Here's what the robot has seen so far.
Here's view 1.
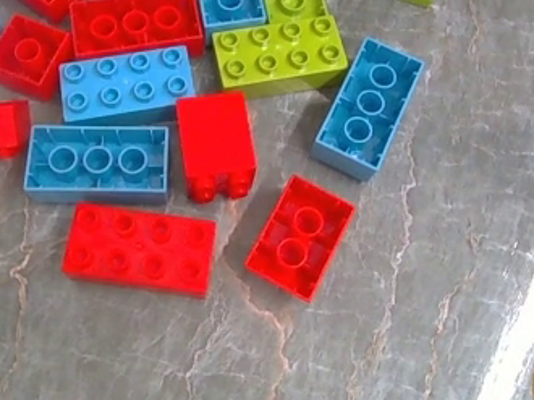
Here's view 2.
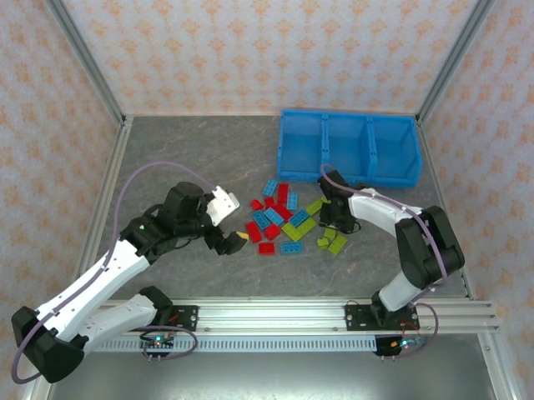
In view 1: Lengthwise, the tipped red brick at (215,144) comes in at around 50 mm.
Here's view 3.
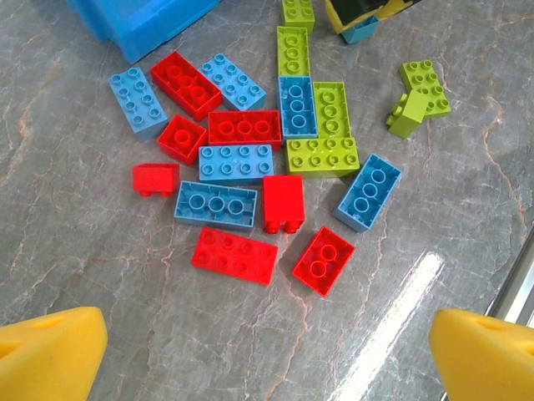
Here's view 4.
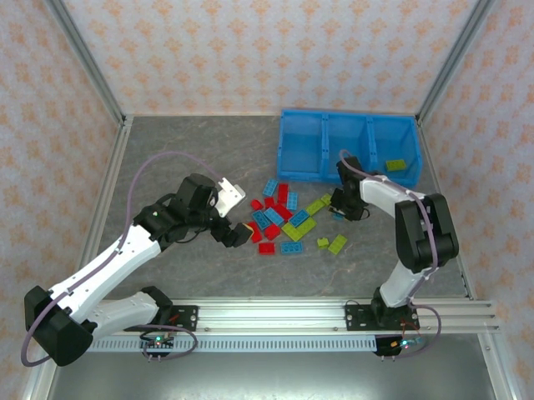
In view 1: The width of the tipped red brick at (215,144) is 32 mm.
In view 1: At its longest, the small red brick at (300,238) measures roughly 48 mm.
